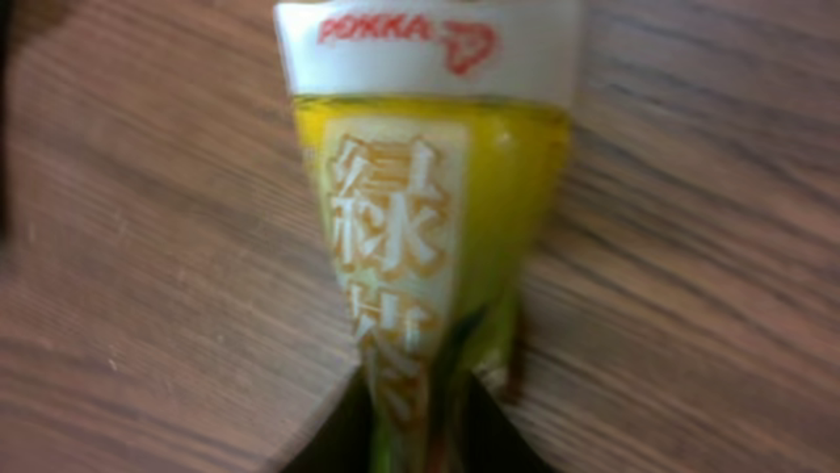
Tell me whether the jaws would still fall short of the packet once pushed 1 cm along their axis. Yes.
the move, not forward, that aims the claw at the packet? 0.3 cm to the right; 6.3 cm up.
